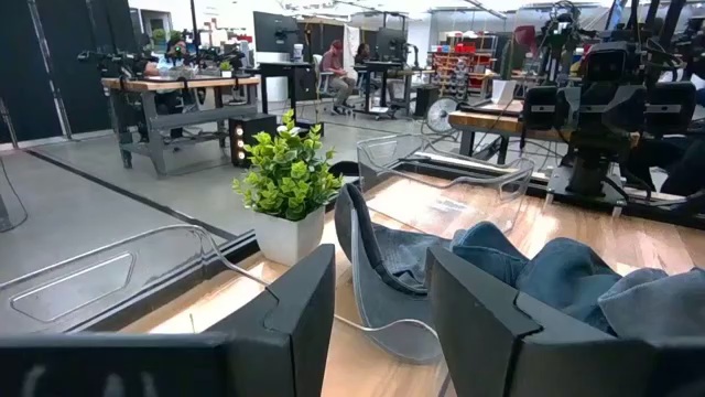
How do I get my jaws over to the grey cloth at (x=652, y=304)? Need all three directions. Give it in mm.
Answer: 188 mm to the right; 89 mm down; 102 mm forward.
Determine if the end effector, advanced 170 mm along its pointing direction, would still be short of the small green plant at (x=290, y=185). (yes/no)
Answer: Yes.
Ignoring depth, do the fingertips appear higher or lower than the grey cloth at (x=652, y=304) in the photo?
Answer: Higher.
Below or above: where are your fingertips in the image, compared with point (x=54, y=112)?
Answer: Below.
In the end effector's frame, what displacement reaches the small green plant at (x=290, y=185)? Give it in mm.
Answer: 82 mm to the left; 62 mm down; 276 mm forward.
